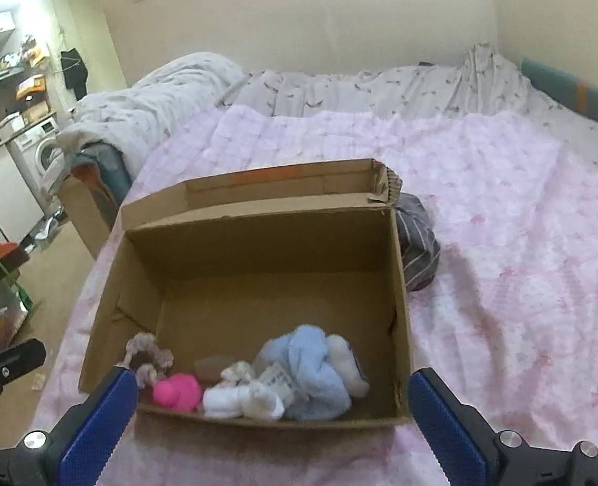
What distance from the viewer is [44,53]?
189.5cm

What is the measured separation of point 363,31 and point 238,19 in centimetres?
63.1

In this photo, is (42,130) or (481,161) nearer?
(481,161)

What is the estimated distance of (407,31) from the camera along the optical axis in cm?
134.7

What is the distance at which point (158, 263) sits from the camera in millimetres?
370

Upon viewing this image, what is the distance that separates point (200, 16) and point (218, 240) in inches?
64.28

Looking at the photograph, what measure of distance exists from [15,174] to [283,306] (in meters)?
2.82

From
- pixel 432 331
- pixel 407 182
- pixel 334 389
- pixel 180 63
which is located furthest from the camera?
pixel 180 63

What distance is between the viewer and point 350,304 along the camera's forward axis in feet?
1.13

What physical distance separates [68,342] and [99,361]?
0.23 m

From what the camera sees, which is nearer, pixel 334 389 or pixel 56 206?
pixel 334 389

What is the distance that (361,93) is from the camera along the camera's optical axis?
40.87 inches

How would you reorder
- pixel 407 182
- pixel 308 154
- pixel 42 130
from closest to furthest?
pixel 407 182 → pixel 308 154 → pixel 42 130

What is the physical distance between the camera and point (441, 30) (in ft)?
4.30

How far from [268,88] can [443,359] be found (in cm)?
103.4

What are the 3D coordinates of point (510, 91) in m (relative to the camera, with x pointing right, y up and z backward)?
(0.864, 0.638, -1.011)

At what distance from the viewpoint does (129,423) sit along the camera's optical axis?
269mm

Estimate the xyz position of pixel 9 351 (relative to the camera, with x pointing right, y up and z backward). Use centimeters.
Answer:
(-16.5, -5.7, -12.3)

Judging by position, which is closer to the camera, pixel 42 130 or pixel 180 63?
pixel 180 63

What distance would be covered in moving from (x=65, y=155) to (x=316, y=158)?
0.56 m

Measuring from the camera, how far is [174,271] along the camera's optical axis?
1.258ft

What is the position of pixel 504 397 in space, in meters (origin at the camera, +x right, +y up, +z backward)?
(0.207, -0.143, -0.245)

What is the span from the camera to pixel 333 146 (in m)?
0.71
